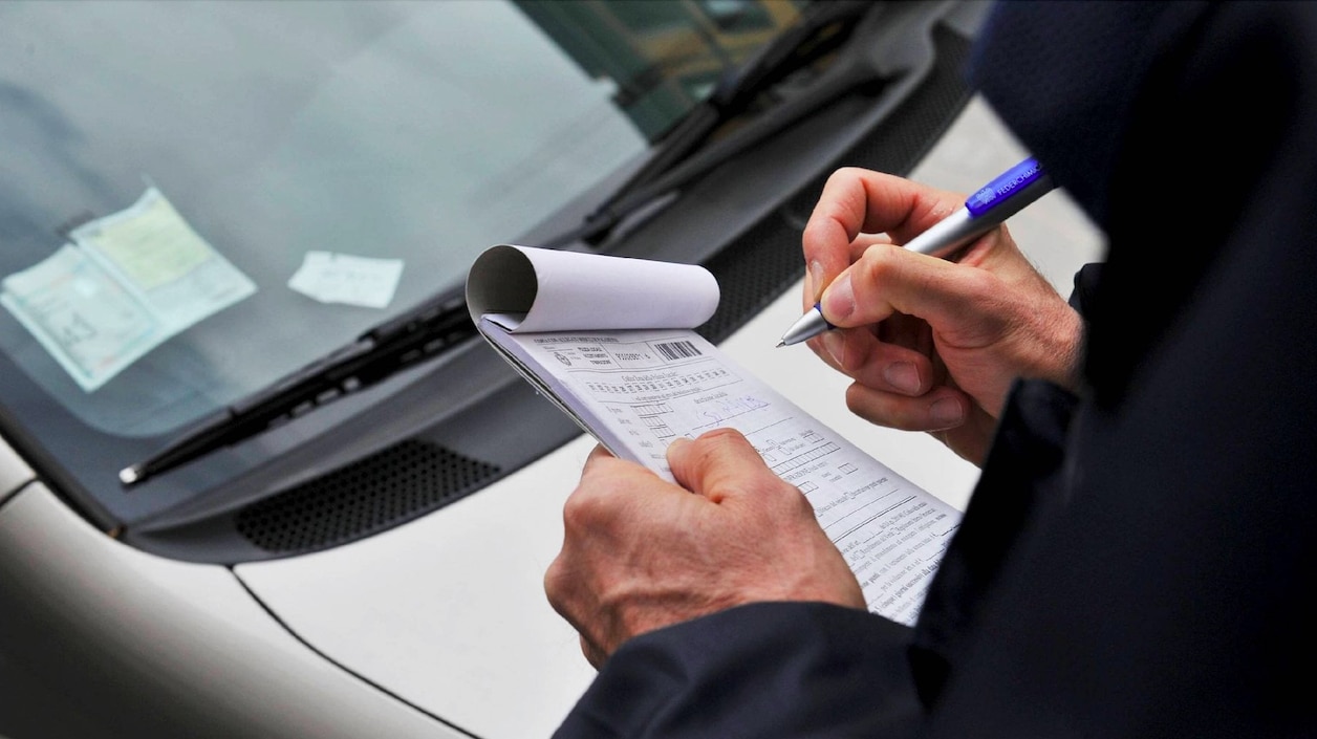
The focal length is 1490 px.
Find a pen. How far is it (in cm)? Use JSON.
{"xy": [956, 229], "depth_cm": 57.6}
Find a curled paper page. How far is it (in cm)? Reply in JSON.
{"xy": [585, 291], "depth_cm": 51.3}
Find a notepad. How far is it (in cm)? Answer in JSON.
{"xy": [692, 394], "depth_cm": 52.9}
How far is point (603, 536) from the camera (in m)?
0.452
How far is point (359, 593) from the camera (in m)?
0.600
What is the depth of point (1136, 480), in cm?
32.5
